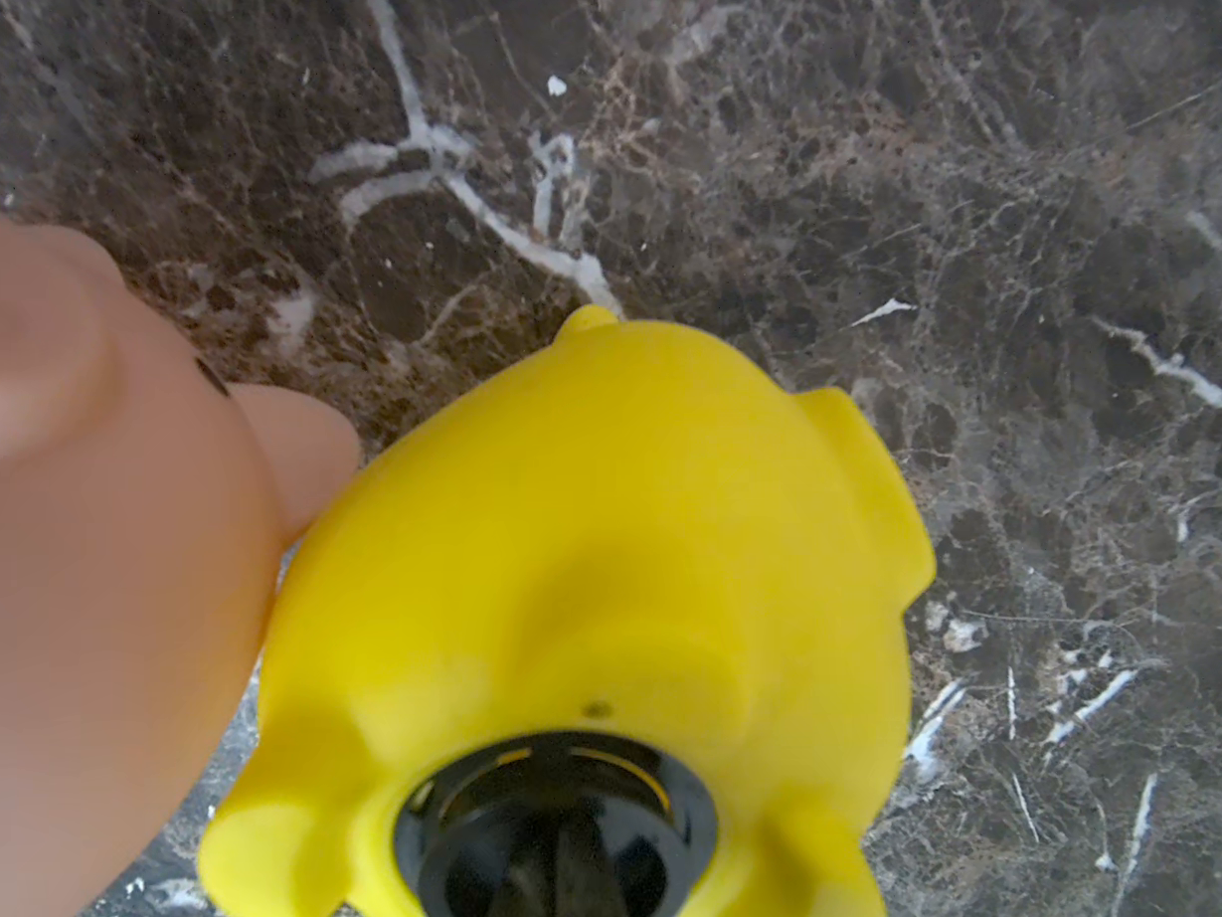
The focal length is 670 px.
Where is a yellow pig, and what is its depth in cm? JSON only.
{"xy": [586, 548], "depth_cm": 8.3}
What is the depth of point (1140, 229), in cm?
18.7
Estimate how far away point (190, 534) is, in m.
0.092
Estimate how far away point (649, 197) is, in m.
0.160
